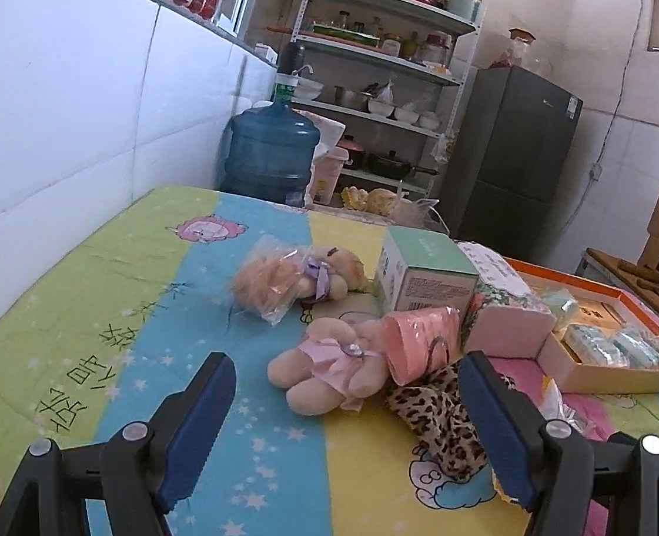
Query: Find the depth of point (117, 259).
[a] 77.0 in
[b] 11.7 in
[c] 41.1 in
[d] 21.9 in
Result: b
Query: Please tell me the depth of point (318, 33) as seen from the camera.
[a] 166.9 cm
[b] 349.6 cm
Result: a
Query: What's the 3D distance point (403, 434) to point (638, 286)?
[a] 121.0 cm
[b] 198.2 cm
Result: a
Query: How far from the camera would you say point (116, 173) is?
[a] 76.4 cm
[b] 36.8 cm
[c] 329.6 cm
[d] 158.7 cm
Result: b
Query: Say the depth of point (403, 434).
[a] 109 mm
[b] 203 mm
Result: b
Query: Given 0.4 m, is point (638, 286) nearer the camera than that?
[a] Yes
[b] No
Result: b
